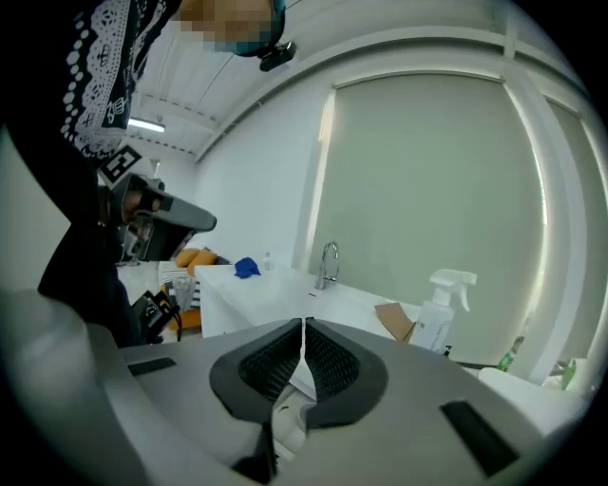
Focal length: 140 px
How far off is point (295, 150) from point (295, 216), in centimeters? 54.5 cm
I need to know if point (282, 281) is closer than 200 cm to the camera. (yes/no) yes
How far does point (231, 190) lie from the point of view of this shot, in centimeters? Close to 154.6 cm.
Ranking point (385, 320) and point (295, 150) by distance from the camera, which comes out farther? Looks like point (295, 150).
